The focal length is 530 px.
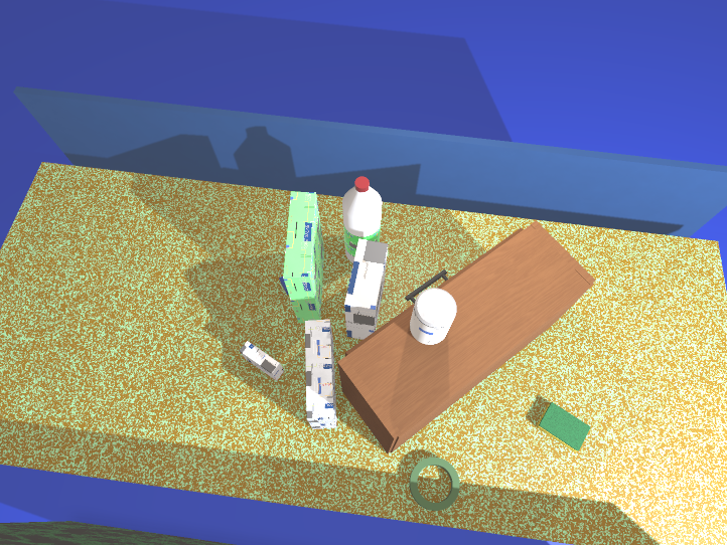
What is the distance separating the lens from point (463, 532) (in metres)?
1.870

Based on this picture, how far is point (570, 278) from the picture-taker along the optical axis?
1058 mm

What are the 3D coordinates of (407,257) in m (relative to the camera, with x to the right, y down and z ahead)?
(0.114, -0.038, 1.367)

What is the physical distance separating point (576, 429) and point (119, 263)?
1177 millimetres

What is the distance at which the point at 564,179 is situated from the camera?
1383 millimetres

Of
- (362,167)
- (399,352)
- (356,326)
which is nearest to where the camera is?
(399,352)

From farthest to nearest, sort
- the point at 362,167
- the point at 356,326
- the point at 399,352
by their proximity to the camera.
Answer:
1. the point at 362,167
2. the point at 356,326
3. the point at 399,352

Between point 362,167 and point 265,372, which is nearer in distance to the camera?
point 265,372

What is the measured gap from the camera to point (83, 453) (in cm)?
116.5

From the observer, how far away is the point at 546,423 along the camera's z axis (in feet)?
3.829

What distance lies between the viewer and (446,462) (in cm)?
113.5

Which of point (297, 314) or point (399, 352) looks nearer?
point (399, 352)

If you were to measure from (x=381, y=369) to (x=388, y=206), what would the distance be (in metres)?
0.580

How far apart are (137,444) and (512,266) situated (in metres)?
0.901

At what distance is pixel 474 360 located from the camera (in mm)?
986

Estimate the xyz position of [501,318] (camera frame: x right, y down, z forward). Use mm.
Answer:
(270, 89, 1021)

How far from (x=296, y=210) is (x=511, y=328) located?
0.496 m

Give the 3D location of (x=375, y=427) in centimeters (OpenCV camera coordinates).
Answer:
(2.4, 31.9, 107.8)

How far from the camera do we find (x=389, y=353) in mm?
992

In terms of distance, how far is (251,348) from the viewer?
1.189m

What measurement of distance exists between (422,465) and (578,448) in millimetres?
345

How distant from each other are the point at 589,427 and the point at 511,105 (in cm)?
196.4

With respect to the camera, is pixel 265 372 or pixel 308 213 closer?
pixel 308 213
